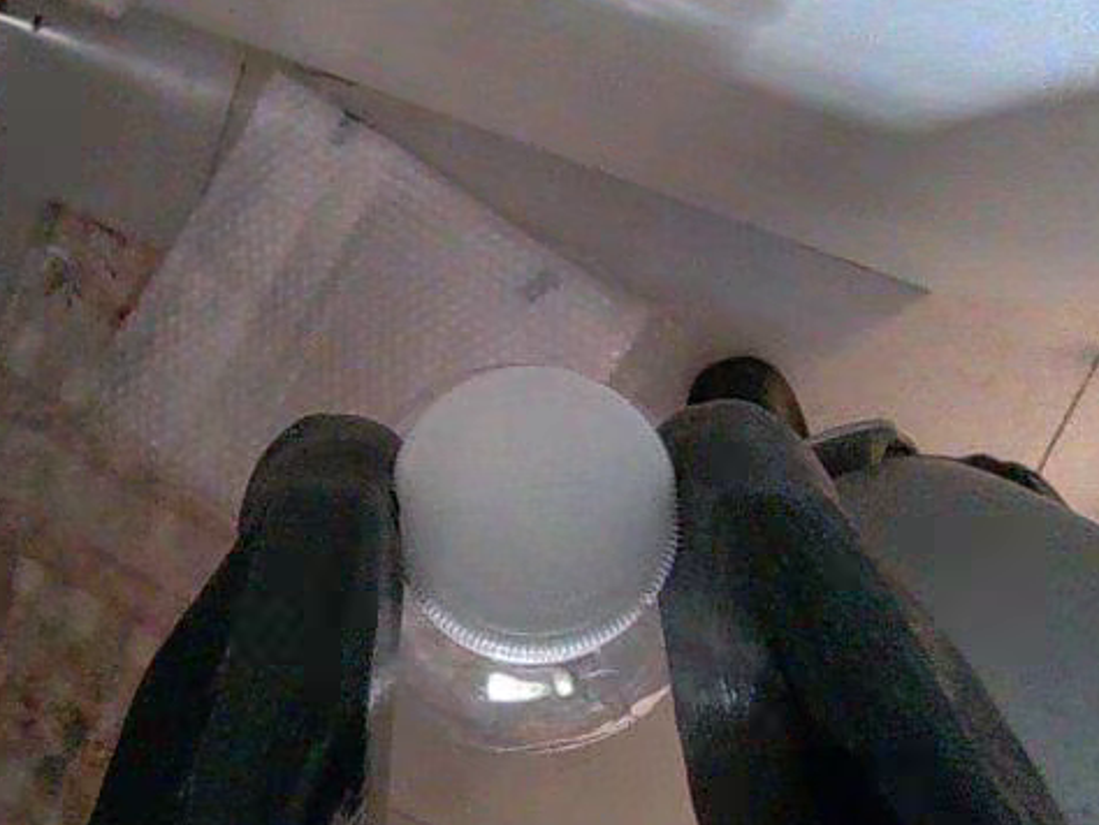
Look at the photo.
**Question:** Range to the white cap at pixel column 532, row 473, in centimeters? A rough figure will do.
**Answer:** 9 centimeters

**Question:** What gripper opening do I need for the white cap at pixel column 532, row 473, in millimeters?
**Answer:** 25 millimeters

